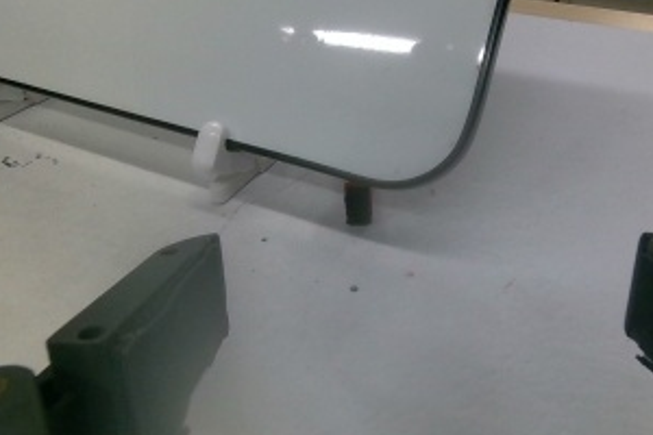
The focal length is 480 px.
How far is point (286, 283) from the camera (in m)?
0.179
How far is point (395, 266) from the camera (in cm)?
18.4
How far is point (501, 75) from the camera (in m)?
0.292
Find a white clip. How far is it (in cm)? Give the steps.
Location: (220, 164)
Edges: (196, 143), (239, 186)
Apparent size = sqrt((239 - 196)^2 + (186 - 143)^2) = 61 px
Physical size: about 2.7 cm
Distance from the camera = focal length * physical size / apparent size = 480 * 2.7 / 61 = 21.2 cm
